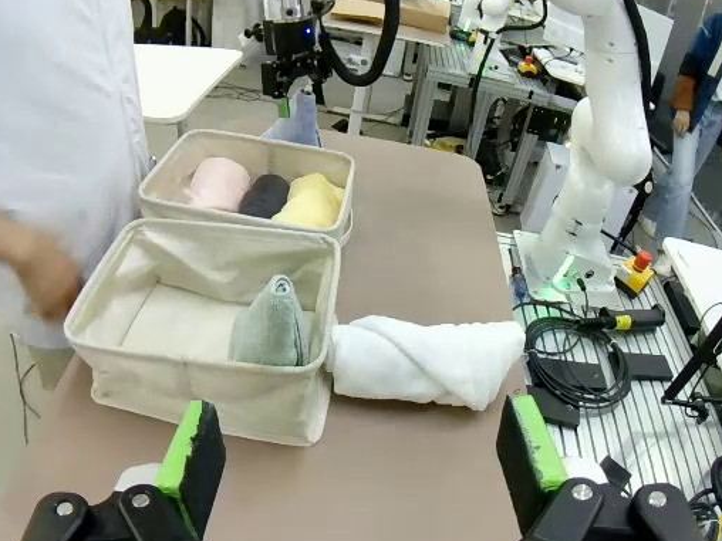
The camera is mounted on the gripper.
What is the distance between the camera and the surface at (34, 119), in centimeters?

around 50.3 cm

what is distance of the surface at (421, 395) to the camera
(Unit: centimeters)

around 59.5 cm

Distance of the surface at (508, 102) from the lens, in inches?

around 111.5 in

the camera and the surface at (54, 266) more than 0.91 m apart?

no

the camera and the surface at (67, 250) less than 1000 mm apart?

yes

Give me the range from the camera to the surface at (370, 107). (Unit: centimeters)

around 360.2 cm

